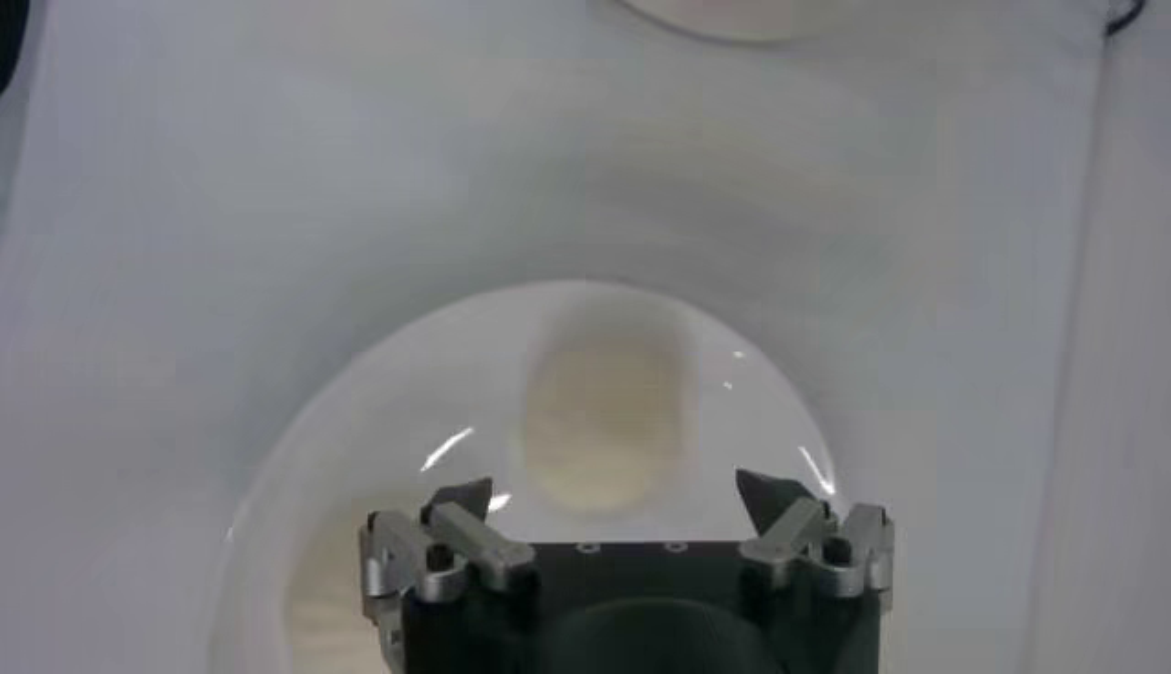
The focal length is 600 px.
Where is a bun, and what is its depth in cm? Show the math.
Position in the image: (604, 425)
Edge pixels: (602, 330), (602, 511)
Size in the image = 511 - 330 = 181 px
Actual size: about 9.5 cm
Depth = focal length * actual size / size in the image = 600 * 9.5 / 181 = 31.5 cm
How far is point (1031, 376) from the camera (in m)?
0.410
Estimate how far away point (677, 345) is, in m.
0.304
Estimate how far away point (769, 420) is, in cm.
32.2
